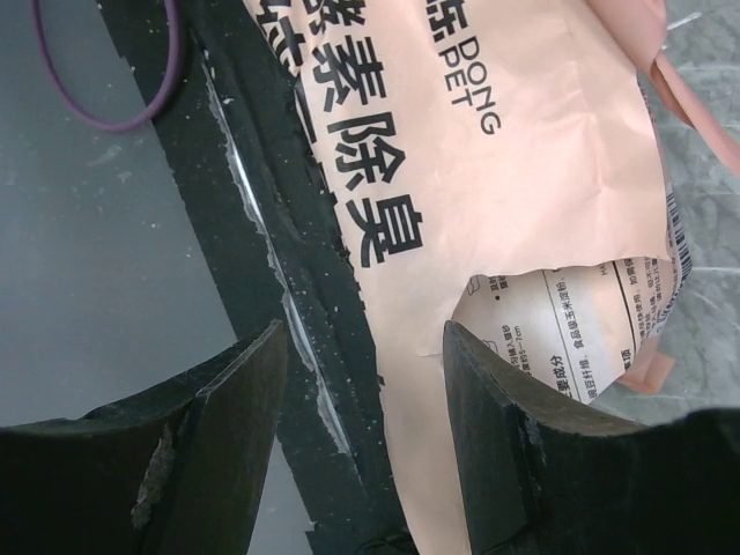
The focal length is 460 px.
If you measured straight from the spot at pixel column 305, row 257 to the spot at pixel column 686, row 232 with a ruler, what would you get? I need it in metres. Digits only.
0.228
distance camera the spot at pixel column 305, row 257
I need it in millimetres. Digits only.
312
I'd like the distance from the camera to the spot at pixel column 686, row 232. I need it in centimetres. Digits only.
24.8
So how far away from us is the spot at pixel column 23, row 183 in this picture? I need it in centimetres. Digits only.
37.2
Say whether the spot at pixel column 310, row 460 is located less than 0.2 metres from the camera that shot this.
no
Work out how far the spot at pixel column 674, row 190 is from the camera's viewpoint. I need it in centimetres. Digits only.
24.6
